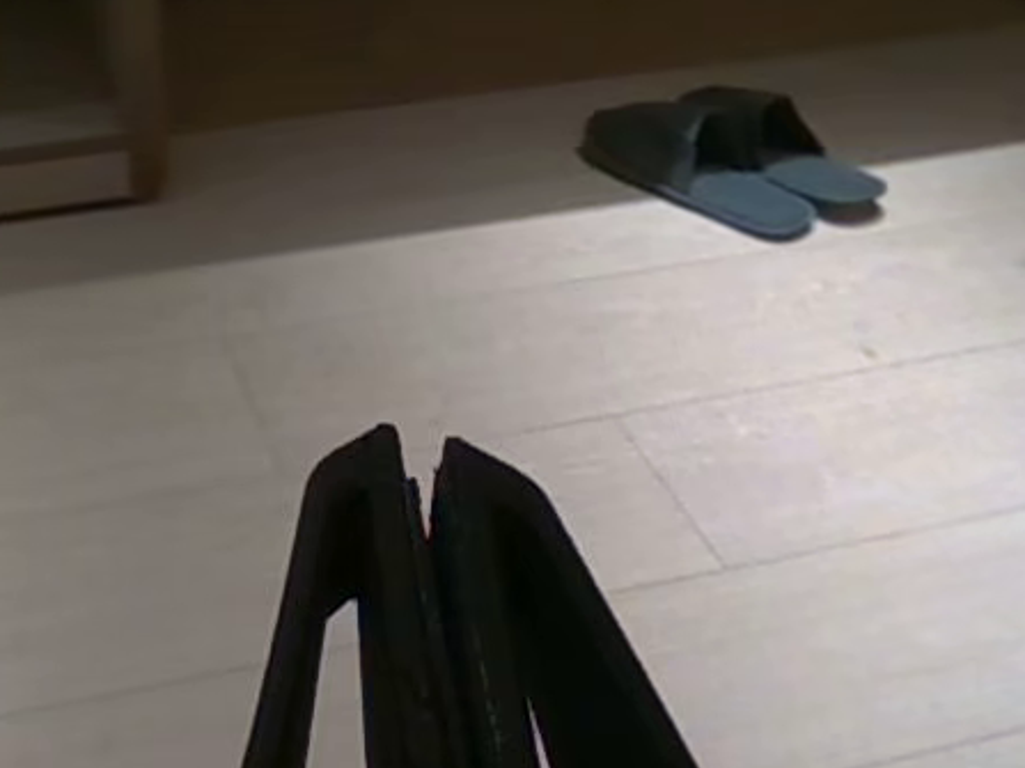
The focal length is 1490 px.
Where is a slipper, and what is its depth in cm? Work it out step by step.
Location: (661, 145)
Opposite edges: (593, 115), (813, 206)
Size in pixels = √((813 − 593)² + (206 − 115)²) = 238 px
Physical size ≈ 25.0 cm
Distance from the camera = focal length × physical size / size in pixels = 1490 × 25.0 / 238 = 156.5 cm
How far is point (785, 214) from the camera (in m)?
1.471
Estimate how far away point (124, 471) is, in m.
1.177
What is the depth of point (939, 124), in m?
1.631
